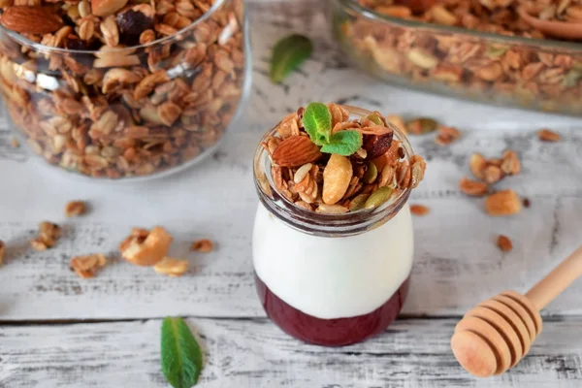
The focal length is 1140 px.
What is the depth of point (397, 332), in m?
0.52
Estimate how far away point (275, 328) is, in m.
0.52
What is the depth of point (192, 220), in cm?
56.9
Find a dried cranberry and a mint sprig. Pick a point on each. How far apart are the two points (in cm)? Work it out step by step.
Dried cranberry: pixel (133, 25), depth: about 50.9 cm
Mint sprig: pixel (324, 131), depth: about 43.3 cm
Offset across the image: about 9.8 cm
Depth offset = 50.9 - 43.3 = 7.6 cm
Total distance = sqrt(offset across the image^2 + depth offset^2) = sqrt(9.8^2 + 7.6^2) = 12.4 cm
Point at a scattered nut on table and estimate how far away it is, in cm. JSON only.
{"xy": [145, 245], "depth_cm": 53.7}
